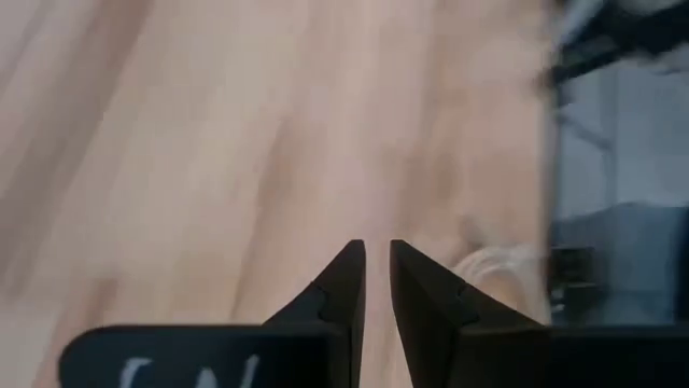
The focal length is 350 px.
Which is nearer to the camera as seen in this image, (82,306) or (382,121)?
(82,306)

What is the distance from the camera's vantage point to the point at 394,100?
34.3 centimetres

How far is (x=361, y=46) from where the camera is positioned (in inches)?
13.12

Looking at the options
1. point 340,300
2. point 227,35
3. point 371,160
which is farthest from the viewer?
point 371,160

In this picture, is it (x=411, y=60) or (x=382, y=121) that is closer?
(x=382, y=121)

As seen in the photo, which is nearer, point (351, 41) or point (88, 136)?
point (88, 136)

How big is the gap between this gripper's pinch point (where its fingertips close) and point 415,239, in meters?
0.225

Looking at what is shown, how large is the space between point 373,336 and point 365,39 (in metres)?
0.274

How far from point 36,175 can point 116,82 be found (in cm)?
7.5

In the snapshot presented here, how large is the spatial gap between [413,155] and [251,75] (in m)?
0.167

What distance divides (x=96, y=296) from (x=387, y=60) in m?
0.306

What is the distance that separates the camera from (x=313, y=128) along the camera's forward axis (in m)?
0.295

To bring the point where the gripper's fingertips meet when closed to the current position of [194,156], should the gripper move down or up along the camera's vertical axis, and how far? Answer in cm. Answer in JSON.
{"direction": "up", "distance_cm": 4.8}

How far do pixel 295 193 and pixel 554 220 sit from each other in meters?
0.347

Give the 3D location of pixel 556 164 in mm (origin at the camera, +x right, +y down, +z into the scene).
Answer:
(277, -44, 460)

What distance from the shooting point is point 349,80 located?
12.62 inches

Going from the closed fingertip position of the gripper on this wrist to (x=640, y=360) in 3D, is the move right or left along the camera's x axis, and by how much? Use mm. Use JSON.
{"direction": "right", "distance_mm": 21}

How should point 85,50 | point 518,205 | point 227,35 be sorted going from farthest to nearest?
point 518,205, point 227,35, point 85,50

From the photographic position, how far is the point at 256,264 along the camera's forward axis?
0.255m

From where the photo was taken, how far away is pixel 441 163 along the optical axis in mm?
360

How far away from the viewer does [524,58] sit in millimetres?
467

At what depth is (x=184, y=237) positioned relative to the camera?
0.235 m

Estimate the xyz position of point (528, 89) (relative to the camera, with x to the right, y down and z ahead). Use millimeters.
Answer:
(239, -142, 459)

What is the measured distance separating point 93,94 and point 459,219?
323mm

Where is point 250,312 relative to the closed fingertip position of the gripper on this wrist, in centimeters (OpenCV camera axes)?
(-7.9, 6.2, 13.8)

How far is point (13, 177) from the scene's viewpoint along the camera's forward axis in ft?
0.647

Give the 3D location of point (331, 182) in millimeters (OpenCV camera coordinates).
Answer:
(-14, -12, 294)
